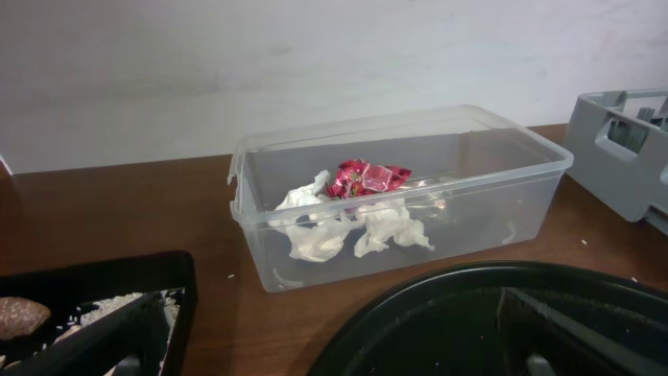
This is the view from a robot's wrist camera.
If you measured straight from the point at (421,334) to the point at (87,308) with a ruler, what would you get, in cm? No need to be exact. 30 centimeters or so.
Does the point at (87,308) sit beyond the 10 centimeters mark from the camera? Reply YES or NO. YES
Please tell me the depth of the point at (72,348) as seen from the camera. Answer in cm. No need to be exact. Somewhere near 6 centimeters.
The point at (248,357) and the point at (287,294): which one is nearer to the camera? I'd say the point at (248,357).
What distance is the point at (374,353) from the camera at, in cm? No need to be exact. Around 26 centimeters.
